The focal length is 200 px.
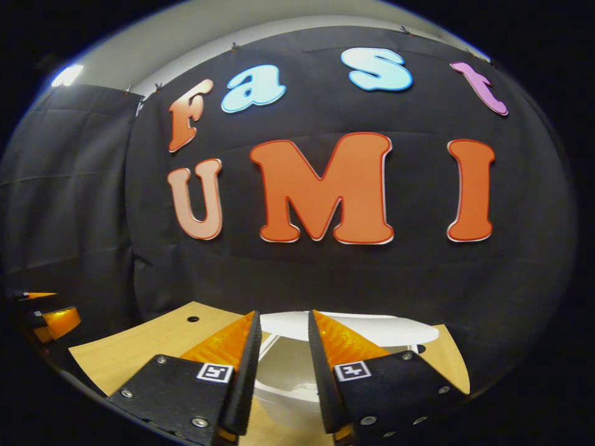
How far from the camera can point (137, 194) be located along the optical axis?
0.64 metres

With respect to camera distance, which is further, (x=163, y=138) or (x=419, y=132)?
(x=163, y=138)

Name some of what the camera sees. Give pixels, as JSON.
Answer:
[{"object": "open garbage bin", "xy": [285, 378]}]

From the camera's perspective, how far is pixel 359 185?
438 millimetres

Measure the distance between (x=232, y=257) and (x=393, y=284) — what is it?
483 mm

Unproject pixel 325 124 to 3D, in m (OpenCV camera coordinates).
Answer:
(0.073, -0.273, 0.425)

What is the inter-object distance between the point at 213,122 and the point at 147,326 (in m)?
1.01

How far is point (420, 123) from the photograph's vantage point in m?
0.35

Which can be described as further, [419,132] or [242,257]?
[242,257]

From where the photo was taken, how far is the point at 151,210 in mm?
650

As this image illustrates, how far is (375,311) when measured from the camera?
49.1cm

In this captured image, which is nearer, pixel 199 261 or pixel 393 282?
pixel 393 282

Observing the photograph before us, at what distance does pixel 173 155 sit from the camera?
0.60m

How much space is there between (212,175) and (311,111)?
35.6 centimetres

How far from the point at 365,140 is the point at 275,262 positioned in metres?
0.43

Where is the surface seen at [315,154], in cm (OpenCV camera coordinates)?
(4.6, -18.6, 44.8)

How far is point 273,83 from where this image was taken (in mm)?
430

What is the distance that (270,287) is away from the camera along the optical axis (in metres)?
0.57
